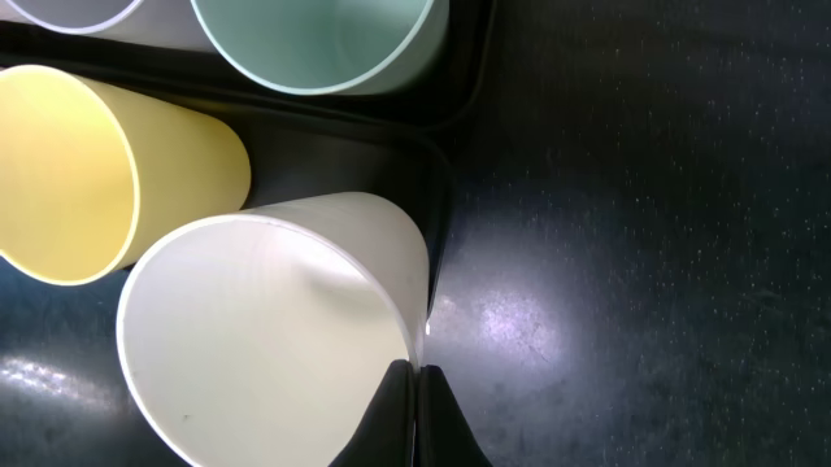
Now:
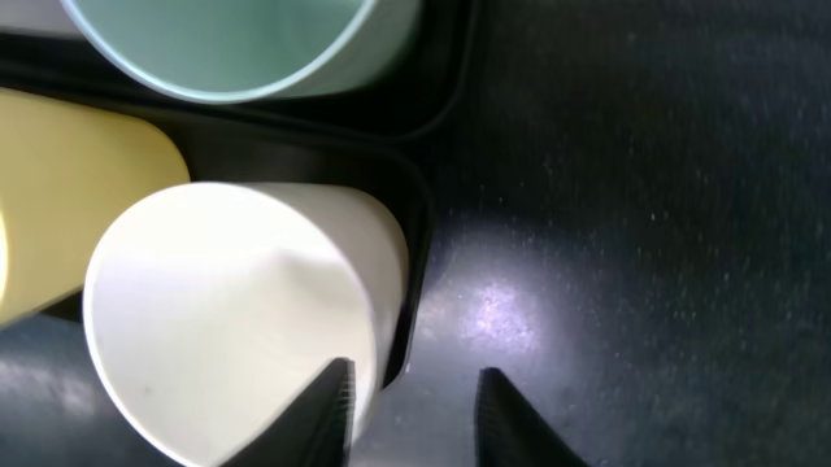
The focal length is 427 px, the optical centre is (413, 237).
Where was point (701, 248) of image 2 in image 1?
[678, 227]
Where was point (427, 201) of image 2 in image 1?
[448, 186]
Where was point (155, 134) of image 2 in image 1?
[226, 127]
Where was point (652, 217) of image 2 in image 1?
[637, 202]
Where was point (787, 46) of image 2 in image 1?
[744, 59]
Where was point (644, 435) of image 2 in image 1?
[632, 391]
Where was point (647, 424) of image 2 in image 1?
[634, 382]
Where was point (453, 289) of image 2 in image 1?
[468, 261]
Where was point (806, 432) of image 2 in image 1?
[771, 388]
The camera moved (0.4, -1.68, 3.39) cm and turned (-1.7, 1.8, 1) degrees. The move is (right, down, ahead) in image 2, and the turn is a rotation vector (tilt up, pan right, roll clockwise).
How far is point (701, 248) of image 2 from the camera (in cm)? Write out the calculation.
In image 1: (678, 227)
Lens distortion: small
With the camera's turn undone = (678, 227) rotated by (1.7, -1.8, -1) degrees = (660, 210)
Disparity in x = 660 - 701 = -41 px
Pixels from centre = 660 - 413 = 247 px
Depth = (focal length · move right - pixels from centre · move ahead) / disparity = (427 · 0.4 - 247 · 3.39) / (-41) = (170.8 - 837.33) / (-41) = -666.53 / (-41) = 16.3 cm
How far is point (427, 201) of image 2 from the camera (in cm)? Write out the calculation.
In image 1: (448, 186)
Lens distortion: small
With the camera's turn undone = (448, 186) rotated by (1.7, -1.8, -1) degrees = (434, 173)
Disparity in y = 173 - 201 = -28 px
Pixels from centre = 173 - 237 = -64 px
Depth = (focal length · move down - pixels from centre · move ahead) / disparity = (427 · (-1.68) - (-64) · 3.39) / (-28) = (-717.36 - (-216.96)) / (-28) = -500.4 / (-28) = 17.9 cm
